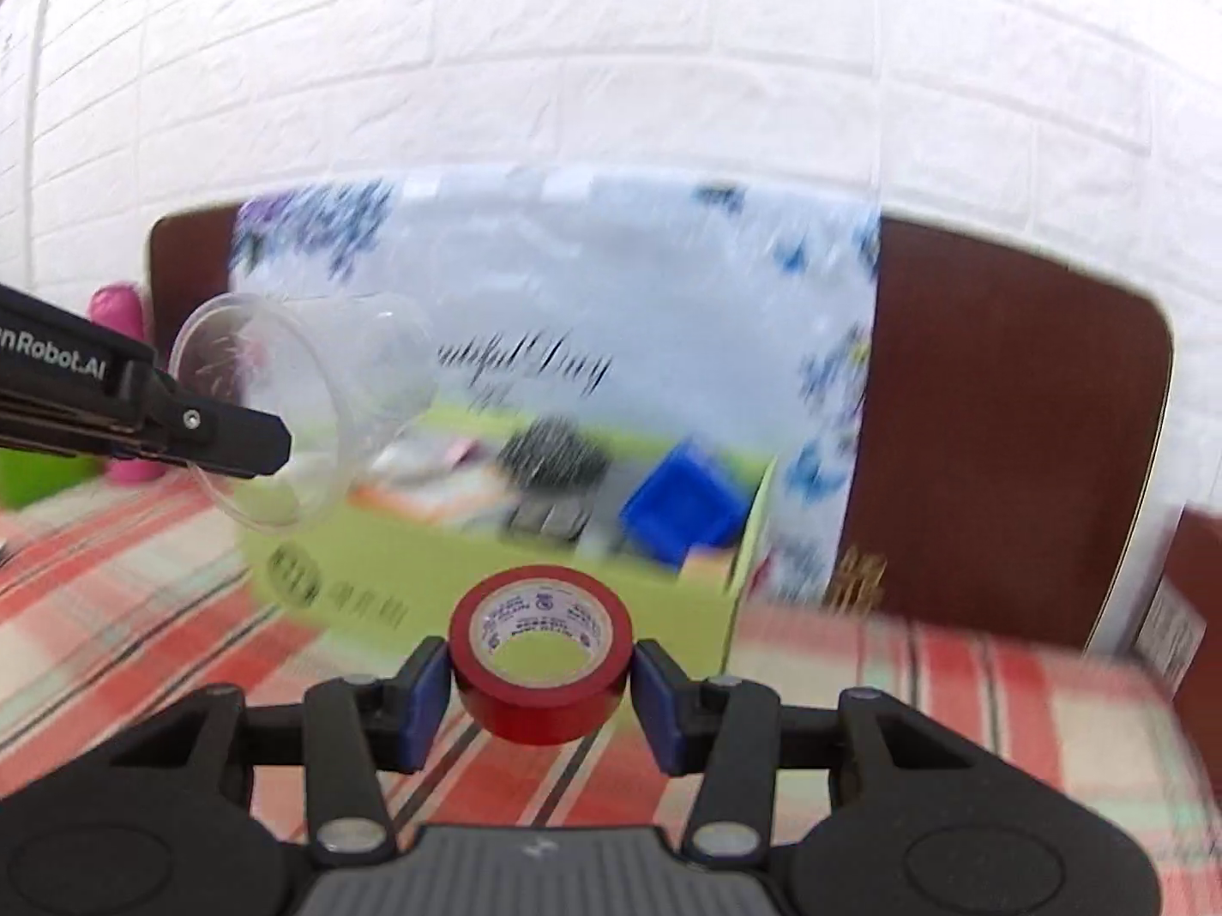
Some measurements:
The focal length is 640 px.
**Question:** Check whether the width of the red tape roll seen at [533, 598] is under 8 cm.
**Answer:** yes

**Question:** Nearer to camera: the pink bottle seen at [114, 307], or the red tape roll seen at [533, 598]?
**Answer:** the red tape roll

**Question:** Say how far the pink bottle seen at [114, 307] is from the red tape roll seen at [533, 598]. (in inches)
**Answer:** ~22.3 in

